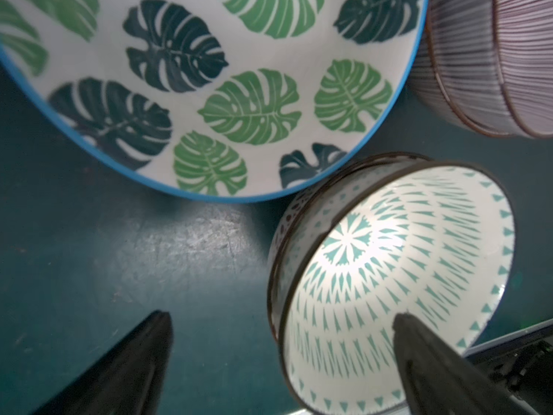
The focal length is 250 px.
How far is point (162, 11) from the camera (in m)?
0.099
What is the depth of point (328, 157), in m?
0.089
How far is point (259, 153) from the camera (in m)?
0.097
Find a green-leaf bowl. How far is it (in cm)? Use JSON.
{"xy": [224, 82], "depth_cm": 11.4}
